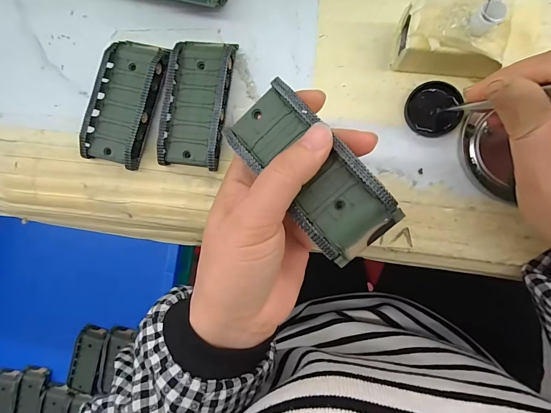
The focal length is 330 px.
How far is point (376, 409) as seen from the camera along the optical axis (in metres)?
0.16

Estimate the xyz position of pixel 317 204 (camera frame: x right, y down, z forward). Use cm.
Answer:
(2.1, -0.1, 16.8)

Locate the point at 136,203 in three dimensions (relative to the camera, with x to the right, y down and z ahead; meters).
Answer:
(-0.107, -0.002, 0.245)

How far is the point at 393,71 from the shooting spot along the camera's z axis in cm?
23.3

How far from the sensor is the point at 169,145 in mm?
232

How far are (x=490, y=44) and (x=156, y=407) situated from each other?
0.28 m

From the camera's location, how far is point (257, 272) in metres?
0.15

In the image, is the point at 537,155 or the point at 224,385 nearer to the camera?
the point at 537,155

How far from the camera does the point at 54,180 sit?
0.25m

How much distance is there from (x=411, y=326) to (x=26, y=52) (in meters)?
0.44

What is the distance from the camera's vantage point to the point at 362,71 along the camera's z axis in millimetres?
237

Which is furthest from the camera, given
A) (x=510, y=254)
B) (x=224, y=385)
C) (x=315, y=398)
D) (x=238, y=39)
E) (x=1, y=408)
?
(x=1, y=408)

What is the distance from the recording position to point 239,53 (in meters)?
0.25

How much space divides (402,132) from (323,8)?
0.356ft

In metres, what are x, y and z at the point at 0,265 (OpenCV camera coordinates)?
(-0.468, 0.100, 0.530)

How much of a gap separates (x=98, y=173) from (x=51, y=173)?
4.2 centimetres

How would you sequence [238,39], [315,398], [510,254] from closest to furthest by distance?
[315,398]
[510,254]
[238,39]

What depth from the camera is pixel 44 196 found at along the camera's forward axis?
255mm

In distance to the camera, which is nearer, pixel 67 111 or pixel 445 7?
pixel 445 7

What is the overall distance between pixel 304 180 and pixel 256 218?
2.9cm

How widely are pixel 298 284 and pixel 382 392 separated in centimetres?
7.0

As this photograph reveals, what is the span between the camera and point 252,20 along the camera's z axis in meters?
0.25

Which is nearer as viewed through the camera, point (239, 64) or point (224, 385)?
point (224, 385)
